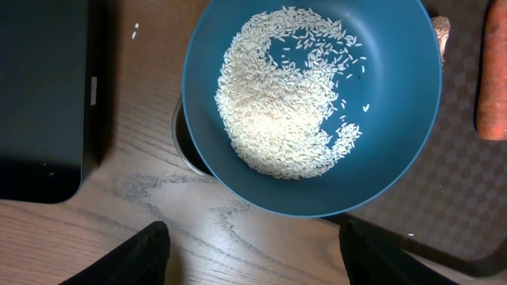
**What up/down adjustment of the end effector, in its own frame, centers it on the light blue bowl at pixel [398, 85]? Measure in cm. Format: JSON Count down as positive.**
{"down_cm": -1.8}

**Tell me the sideways distance I'd have to cover to line up with the light blue bowl. Measure in cm. Format: JSON Count left as positive.**
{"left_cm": -12.8}

**Along the tool's pointing axis, how far past the tip is the light blue bowl? Measure in cm. Format: JSON**
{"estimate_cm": 15.6}

